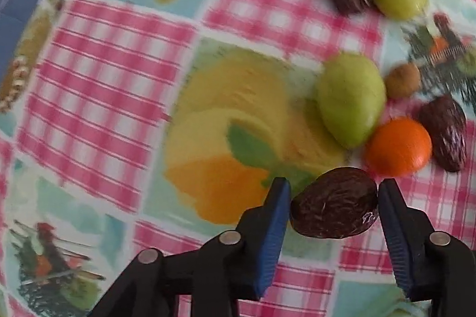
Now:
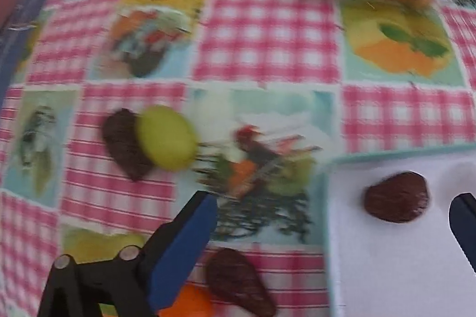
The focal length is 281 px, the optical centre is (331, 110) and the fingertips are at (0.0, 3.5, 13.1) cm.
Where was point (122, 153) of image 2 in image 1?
out of view
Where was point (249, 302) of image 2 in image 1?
[452, 150]
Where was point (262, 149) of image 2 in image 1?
[452, 35]
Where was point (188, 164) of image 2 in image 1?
[401, 21]
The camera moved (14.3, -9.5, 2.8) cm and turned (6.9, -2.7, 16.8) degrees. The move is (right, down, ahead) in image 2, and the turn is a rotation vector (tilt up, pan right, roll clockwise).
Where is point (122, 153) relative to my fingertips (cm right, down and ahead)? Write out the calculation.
Same point in image 1: out of view, so can't triangulate
Depth ≈ 15.3 cm
Right of the camera ≈ -14.3 cm
Down from the camera ≈ 2.9 cm
From the fingertips = (right, down, depth) - fingertips = (-14.3, 2.9, 15.3) - (0.0, 3.5, 13.1) = (-14.3, -0.6, 2.2) cm
Would closing now pinch that exact spot? no
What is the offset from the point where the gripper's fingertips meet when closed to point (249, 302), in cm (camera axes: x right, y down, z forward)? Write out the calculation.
Same point in image 1: (452, 150)
Lens distortion: too large to triangulate
Depth ≈ 13.1 cm
Right of the camera ≈ -4.7 cm
Down from the camera ≈ 11.2 cm
From the fingertips = (right, down, depth) - fingertips = (-4.7, 11.2, 13.1) - (0.0, 3.5, 13.1) = (-4.7, 7.7, 0.0) cm
Would closing now pinch that exact spot? no
